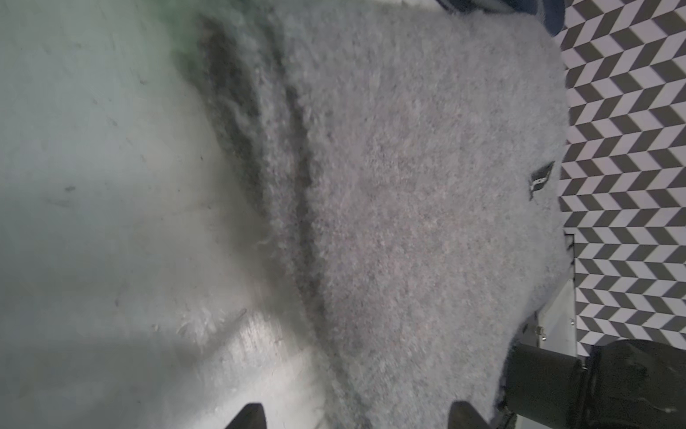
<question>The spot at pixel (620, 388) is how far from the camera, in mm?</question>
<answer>approximately 209 millimetres</answer>
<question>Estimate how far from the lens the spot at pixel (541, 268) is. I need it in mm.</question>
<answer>approximately 289 millimetres</answer>
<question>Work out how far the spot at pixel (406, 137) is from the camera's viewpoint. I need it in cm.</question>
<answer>approximately 12.9 centimetres</answer>
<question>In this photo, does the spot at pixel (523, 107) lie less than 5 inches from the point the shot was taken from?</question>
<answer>no</answer>
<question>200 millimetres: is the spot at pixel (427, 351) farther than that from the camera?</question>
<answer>no</answer>
